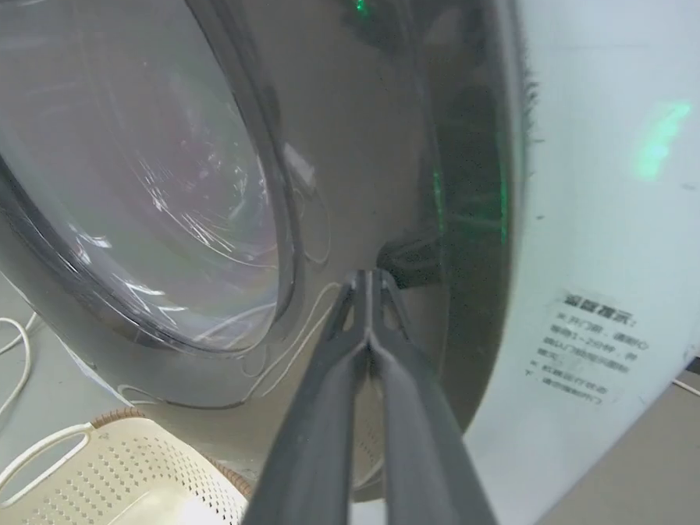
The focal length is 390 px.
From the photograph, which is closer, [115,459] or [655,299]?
[655,299]

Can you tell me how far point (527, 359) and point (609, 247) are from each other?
0.058 meters

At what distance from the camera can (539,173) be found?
110 millimetres

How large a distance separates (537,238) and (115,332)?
0.330 meters

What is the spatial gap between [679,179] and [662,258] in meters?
0.024

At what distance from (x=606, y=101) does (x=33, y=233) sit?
0.410m

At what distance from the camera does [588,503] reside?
513 millimetres

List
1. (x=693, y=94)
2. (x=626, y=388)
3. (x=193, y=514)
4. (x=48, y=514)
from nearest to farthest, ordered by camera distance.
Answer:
(x=693, y=94)
(x=626, y=388)
(x=48, y=514)
(x=193, y=514)

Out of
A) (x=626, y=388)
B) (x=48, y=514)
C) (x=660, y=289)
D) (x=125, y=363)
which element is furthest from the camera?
(x=48, y=514)

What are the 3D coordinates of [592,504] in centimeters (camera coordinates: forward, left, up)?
(51.3, -34.0, -34.0)

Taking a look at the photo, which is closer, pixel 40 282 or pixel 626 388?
pixel 626 388

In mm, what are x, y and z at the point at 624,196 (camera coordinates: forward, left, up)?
(102, -76, 18)

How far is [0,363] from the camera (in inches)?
26.70

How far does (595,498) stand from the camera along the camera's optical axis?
52.0 centimetres

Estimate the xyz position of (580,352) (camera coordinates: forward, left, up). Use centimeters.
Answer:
(13.5, -8.3, -3.3)

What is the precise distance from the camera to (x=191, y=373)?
10.93 inches

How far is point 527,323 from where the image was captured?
14.0 cm

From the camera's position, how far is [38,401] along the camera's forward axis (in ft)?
2.044

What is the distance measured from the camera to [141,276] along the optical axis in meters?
0.318

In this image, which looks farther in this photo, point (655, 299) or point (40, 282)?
point (40, 282)

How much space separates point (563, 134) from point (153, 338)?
311 mm

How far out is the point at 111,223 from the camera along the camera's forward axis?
1.019 ft
